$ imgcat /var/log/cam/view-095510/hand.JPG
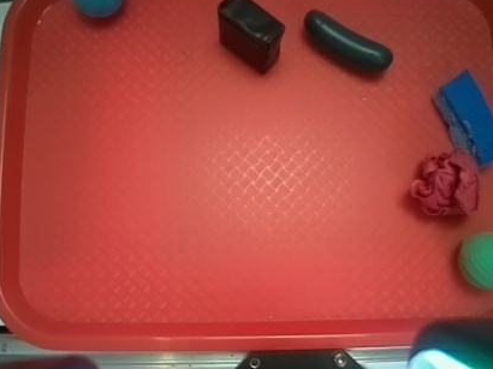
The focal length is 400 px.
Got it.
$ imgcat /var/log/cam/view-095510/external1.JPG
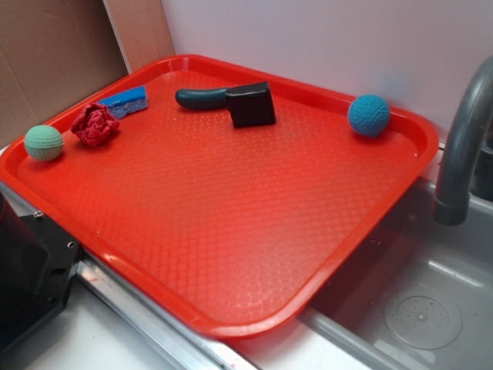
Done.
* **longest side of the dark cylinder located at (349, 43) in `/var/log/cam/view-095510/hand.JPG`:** 7 cm
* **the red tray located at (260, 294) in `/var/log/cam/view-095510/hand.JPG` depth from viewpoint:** 30 cm
